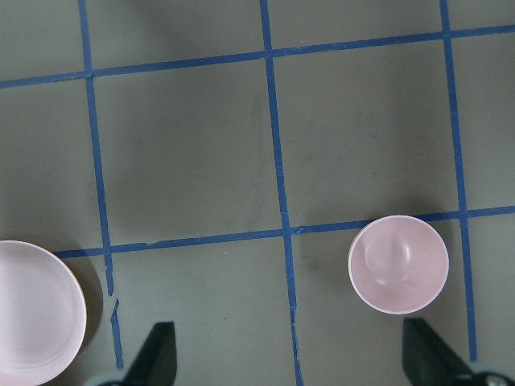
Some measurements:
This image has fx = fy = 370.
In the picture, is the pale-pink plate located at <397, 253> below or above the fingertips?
Above

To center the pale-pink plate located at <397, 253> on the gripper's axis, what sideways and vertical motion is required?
Right by 6.6 inches; down by 2.2 inches

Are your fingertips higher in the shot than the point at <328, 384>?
Yes

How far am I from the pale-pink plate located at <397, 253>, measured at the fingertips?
Approximately 14.8 inches

